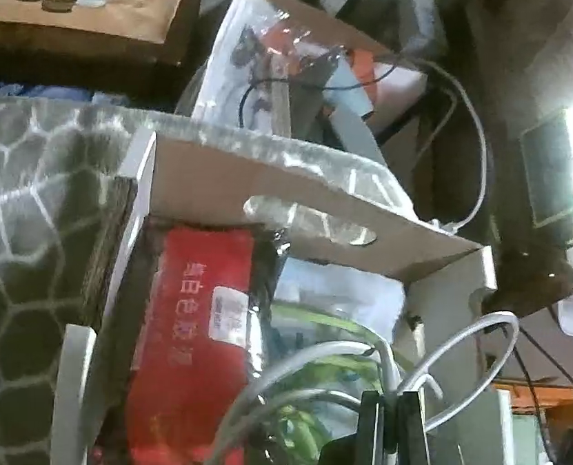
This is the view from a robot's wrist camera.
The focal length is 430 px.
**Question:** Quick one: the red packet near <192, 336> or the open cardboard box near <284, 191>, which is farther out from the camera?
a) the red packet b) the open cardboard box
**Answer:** b

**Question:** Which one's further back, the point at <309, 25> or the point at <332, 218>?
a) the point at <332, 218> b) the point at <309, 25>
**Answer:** b

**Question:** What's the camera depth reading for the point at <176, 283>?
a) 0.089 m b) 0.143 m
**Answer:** b

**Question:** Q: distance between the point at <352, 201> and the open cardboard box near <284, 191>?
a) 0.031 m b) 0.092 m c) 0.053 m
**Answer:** a

